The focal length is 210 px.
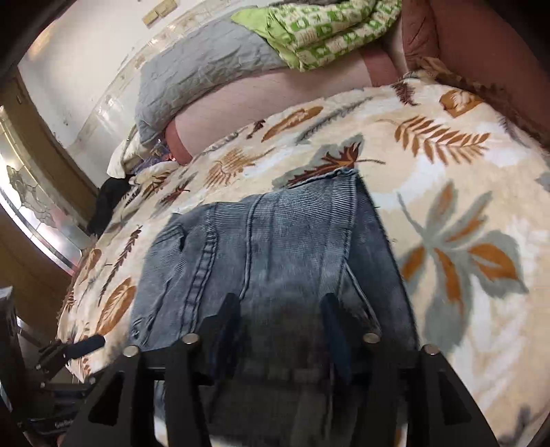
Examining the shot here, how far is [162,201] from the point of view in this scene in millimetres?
485

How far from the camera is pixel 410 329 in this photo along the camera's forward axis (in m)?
0.092

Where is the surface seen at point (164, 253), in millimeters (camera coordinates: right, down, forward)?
(-99, 9, 165)

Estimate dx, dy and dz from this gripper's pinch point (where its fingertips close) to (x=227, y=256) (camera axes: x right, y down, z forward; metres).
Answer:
(-0.033, -0.028, 0.001)

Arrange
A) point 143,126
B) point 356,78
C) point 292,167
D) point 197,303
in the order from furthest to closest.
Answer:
point 143,126 > point 356,78 > point 292,167 > point 197,303

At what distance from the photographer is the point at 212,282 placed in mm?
127

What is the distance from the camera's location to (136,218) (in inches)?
19.97

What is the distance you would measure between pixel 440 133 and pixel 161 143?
2.742ft

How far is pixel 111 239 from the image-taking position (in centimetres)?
52.1

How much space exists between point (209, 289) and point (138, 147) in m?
0.818

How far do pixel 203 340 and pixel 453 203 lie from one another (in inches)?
8.58

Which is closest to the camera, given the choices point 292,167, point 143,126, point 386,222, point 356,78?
point 386,222

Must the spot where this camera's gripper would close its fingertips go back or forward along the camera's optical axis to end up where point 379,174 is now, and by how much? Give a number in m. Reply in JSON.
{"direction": "forward", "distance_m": 0.080}

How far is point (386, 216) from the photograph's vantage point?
17.3 centimetres

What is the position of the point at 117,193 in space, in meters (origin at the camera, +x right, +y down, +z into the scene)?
(-0.732, -0.224, 0.731)

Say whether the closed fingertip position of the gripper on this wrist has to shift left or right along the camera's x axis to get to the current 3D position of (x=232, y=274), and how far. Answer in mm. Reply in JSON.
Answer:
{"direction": "left", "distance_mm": 29}

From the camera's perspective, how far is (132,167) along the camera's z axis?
2.288 ft

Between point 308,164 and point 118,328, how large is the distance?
378 millimetres

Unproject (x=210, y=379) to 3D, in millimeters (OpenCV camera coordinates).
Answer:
(-23, 46, 57)

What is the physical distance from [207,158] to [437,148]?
0.530 metres

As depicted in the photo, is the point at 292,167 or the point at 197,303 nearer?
the point at 197,303

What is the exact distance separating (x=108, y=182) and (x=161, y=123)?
0.420m

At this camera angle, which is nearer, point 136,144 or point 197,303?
point 197,303

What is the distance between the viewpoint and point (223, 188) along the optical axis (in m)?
0.354

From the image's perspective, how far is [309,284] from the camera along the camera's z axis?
0.117m

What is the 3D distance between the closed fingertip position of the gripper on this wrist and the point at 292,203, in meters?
0.062
